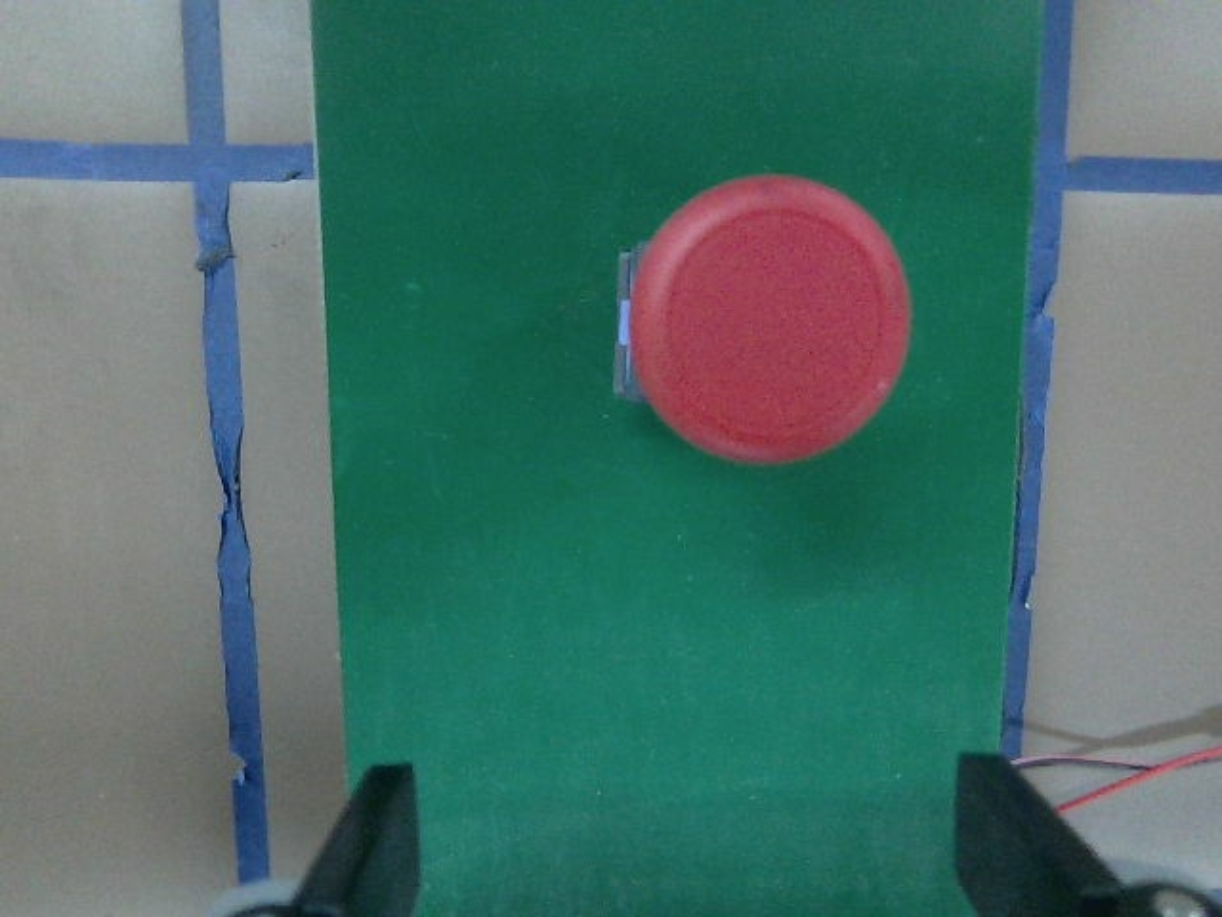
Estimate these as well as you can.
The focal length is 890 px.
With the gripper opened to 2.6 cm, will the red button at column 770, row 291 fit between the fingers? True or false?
False.
